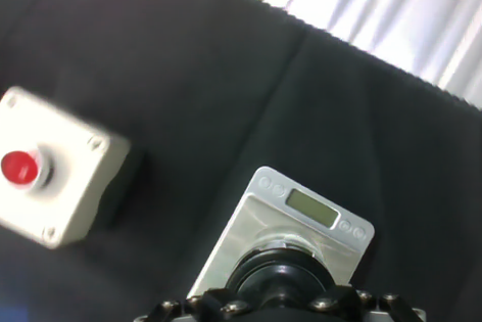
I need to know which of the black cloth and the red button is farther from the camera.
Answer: the black cloth
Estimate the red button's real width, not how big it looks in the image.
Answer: approx. 22 millimetres
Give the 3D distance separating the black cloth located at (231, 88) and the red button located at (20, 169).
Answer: approx. 166 millimetres
